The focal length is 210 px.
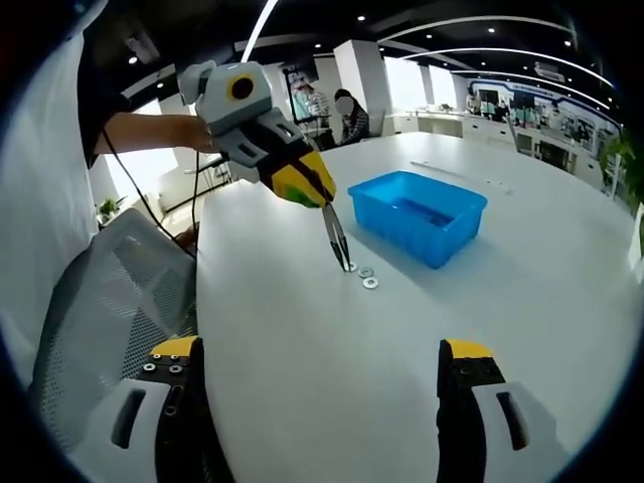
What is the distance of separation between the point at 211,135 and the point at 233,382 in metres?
0.23

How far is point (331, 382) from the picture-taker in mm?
137

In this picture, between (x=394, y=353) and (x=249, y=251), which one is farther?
(x=249, y=251)

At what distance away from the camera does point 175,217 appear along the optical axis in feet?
10.36

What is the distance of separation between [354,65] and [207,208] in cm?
430.7

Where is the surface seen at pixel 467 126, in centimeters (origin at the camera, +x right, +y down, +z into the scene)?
(173.4, -144.3, 182.0)

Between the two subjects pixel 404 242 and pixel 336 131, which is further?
pixel 336 131

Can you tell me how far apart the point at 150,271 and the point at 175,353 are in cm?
22.9

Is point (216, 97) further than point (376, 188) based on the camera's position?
No

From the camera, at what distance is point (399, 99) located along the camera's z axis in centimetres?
390.8

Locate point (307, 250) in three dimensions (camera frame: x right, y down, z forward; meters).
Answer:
(-0.021, 0.005, 0.286)

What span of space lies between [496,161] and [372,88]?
13.368 feet

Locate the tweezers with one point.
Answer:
(337, 240)

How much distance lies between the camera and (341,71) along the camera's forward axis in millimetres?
3374

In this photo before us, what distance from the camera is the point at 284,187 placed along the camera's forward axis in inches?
6.55

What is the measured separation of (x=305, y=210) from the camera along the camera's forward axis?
390 millimetres

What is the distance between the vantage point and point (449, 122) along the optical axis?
229.1 cm

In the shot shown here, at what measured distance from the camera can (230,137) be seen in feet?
0.57
